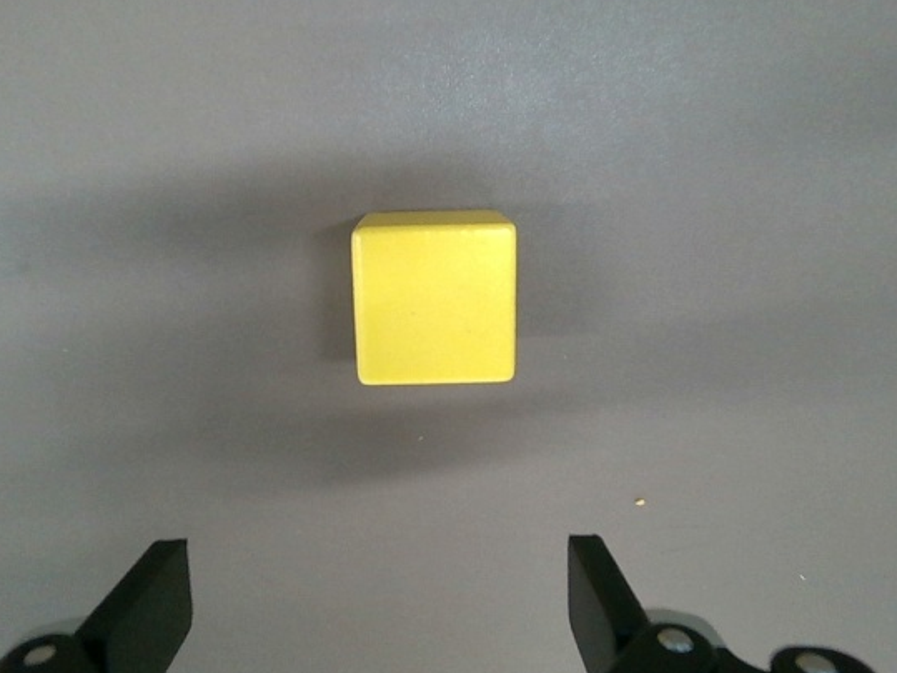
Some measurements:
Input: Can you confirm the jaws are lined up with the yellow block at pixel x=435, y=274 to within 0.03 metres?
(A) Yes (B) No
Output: B
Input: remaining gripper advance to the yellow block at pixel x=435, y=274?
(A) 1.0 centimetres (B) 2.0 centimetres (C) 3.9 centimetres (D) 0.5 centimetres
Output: C
